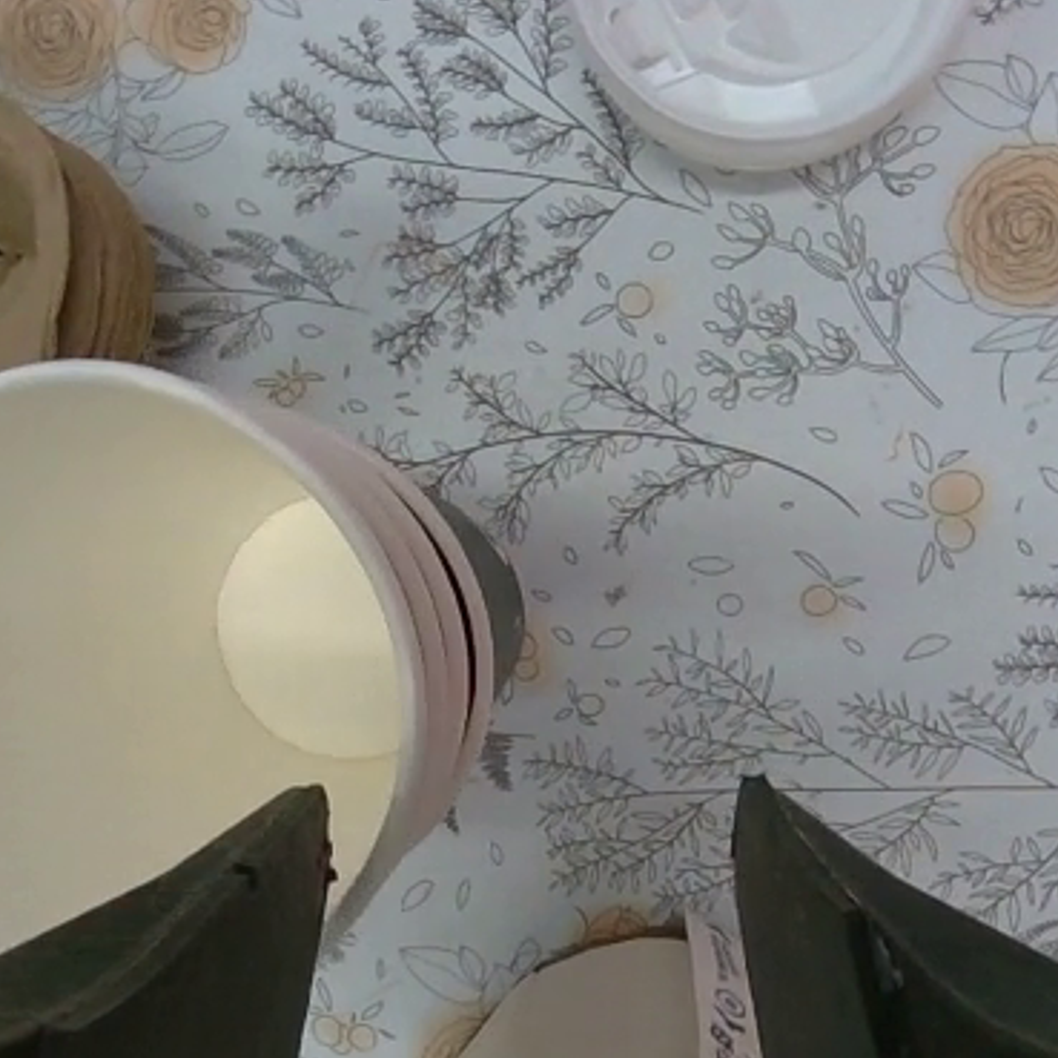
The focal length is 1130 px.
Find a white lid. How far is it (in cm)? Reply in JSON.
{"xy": [741, 67], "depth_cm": 25.4}
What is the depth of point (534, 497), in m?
0.296
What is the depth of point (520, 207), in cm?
28.8
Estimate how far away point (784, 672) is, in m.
0.291
